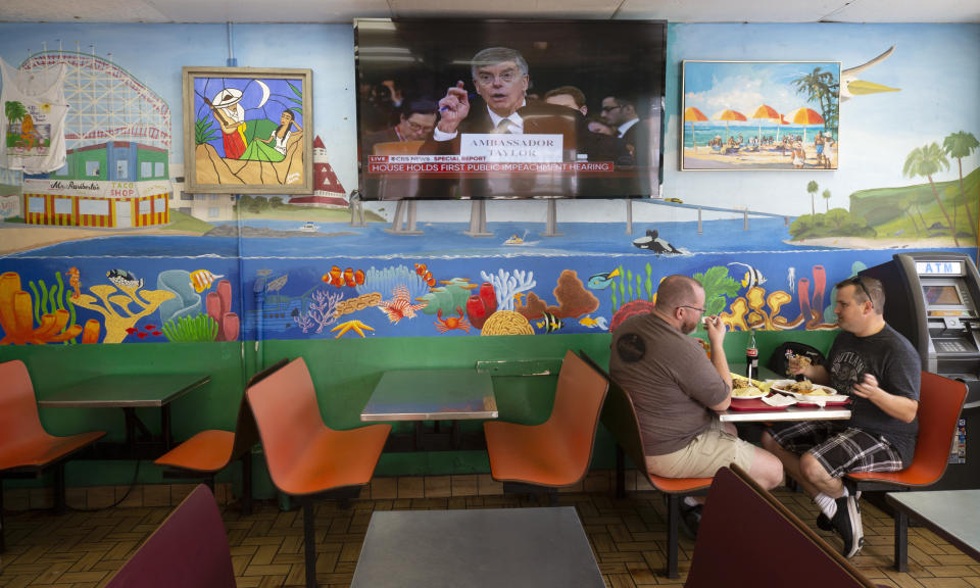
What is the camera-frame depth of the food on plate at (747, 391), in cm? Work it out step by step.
Opposite edges: (731, 394), (769, 390)
Real span across the line of sight ≈ 19.9 cm
Apparent span = √((769 − 731)² + (394 − 390)²) = 38 px
Focal length ≈ 550 px
Distance from the camera = focal length × real span ÷ apparent span = 550 × 19.9 ÷ 38 = 288.0 cm
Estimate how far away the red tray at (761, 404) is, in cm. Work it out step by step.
Opposite edges: (729, 407), (787, 407)
Real span across the line of sight ≈ 29.2 cm
Apparent span = 787 − 729 = 58 px
Distance from the camera = focal length × real span ÷ apparent span = 550 × 29.2 ÷ 58 = 276.9 cm
